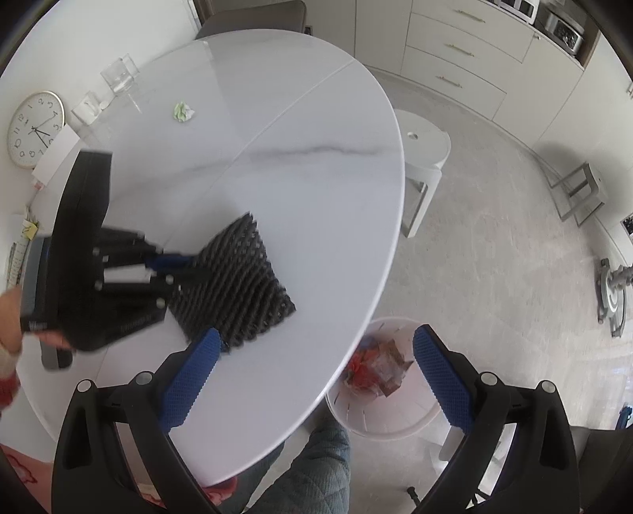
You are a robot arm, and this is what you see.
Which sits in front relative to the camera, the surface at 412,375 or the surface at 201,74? the surface at 201,74
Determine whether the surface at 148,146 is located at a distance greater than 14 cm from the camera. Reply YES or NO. YES
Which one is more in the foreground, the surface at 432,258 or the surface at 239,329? the surface at 239,329
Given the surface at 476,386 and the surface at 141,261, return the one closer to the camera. the surface at 476,386
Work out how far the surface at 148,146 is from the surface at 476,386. 51.3 cm
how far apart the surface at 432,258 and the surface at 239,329 100.3 cm
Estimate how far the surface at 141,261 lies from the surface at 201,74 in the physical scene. 50.2 cm
